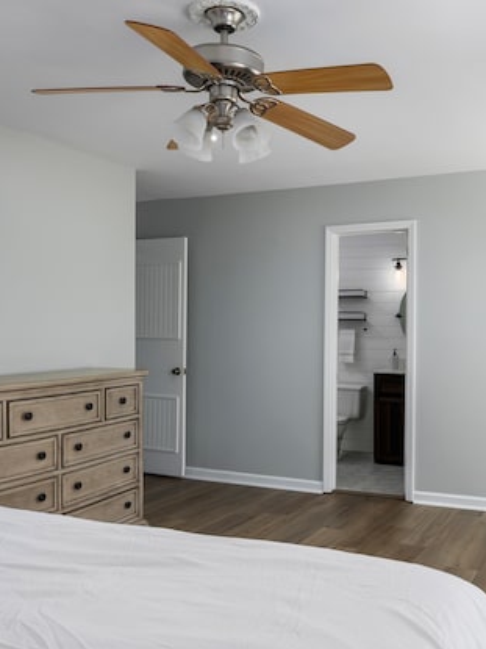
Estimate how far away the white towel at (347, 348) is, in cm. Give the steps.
Endpoints: (348, 329), (346, 363)
Physical span ≈ 36.0 cm
Span in pixels = √((348 − 346)² + (363 − 329)²) = 34 px
Focal length ≈ 620 px
Distance = focal length × physical span / span in pixels = 620 × 36.0 / 34 = 656.5 cm
